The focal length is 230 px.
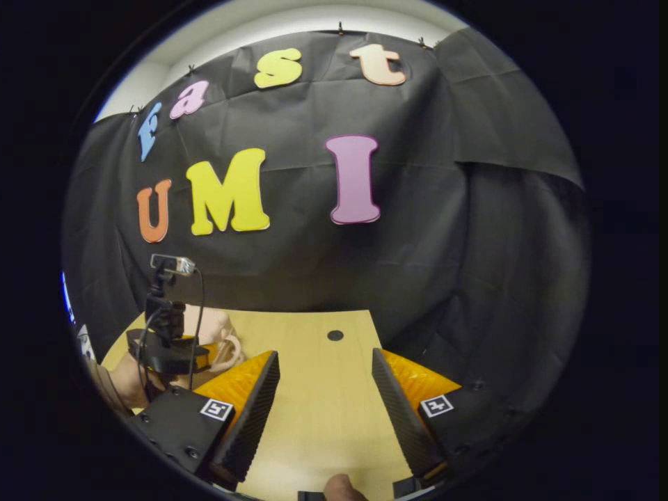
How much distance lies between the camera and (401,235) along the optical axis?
737 millimetres

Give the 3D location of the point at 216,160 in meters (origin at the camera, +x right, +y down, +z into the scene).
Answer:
(-0.425, -0.378, 0.655)

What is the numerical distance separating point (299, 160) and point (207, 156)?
369 millimetres

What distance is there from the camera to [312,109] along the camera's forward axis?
0.604 m

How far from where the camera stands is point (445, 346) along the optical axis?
85.7 cm

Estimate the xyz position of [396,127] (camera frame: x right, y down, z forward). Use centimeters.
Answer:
(21.4, -47.2, 61.1)

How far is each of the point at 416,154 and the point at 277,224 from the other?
55.4cm

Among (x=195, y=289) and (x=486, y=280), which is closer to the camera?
(x=486, y=280)

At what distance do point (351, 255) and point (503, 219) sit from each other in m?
0.570

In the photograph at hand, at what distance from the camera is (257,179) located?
668 millimetres

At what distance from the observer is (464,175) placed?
0.696 meters

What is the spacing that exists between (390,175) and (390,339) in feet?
2.550

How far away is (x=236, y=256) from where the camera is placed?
0.752 meters

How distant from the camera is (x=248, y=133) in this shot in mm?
630

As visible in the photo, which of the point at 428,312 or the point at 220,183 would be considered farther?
the point at 428,312

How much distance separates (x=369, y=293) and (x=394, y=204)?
1.254 ft

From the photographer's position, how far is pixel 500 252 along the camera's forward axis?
61.2 cm

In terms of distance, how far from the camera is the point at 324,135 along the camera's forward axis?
0.622 m

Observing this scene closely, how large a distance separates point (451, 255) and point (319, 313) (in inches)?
22.84

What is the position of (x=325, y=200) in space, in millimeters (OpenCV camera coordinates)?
(-26, -178, 665)

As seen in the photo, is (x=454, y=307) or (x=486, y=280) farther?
(x=454, y=307)
